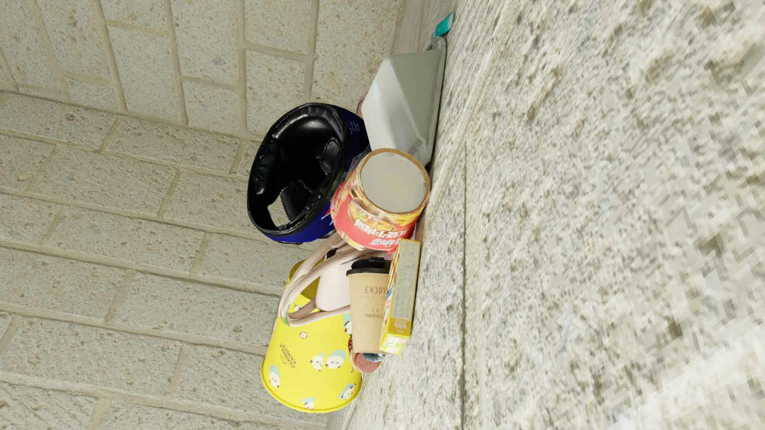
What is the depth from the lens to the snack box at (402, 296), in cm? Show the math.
Edges: (408, 239), (392, 353)
Real span across the line of sight ≈ 16.0 cm
Span in pixels = √((408 − 392)² + (353 − 239)²) = 115 px
Focal length ≈ 550 px
Depth = focal length × real span ÷ span in pixels = 550 × 16.0 ÷ 115 = 76.5 cm
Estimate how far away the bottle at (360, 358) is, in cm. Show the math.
Edges: (348, 341), (378, 367)
Real span across the line of sight ≈ 7.3 cm
Span in pixels = √((378 − 348)² + (367 − 341)²) = 40 px
Depth = focal length × real span ÷ span in pixels = 550 × 7.3 ÷ 40 = 100.4 cm
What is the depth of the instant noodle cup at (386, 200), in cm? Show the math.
Edges: (416, 159), (348, 244)
Real span across the line of sight ≈ 15.9 cm
Span in pixels = √((416 − 348)² + (244 − 159)²) = 109 px
Depth = focal length × real span ÷ span in pixels = 550 × 15.9 ÷ 109 = 80.2 cm
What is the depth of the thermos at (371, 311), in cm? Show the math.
Edges: (370, 257), (360, 353)
Real span across the line of sight ≈ 15.0 cm
Span in pixels = √((370 − 360)² + (353 − 257)²) = 97 px
Depth = focal length × real span ÷ span in pixels = 550 × 15.0 ÷ 97 = 85.1 cm
